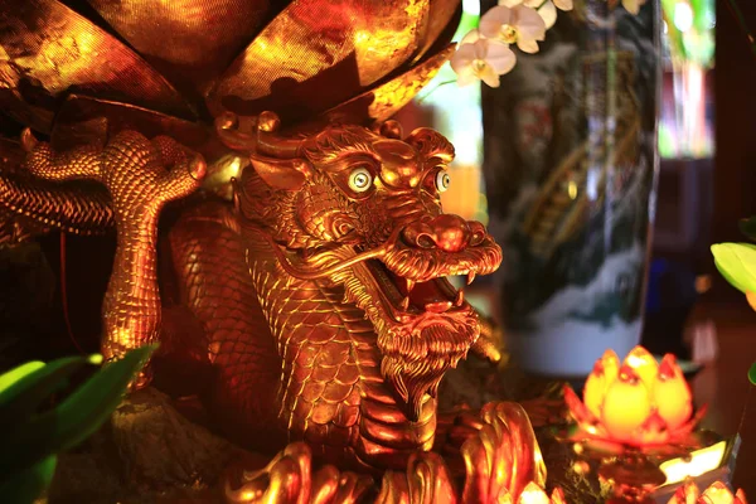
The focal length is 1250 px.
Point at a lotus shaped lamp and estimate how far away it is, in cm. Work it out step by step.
Position in the image: (634, 402)
Edges: (567, 405), (704, 408)
Size in pixels = sqrt((704 - 567)^2 + (408 - 405)^2) = 137 px
Physical size: about 13.0 cm
Depth = focal length * physical size / size in pixels = 1250 * 13.0 / 137 = 118.6 cm
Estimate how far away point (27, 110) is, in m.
1.073
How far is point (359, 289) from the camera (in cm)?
98.1
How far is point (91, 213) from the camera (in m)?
1.117
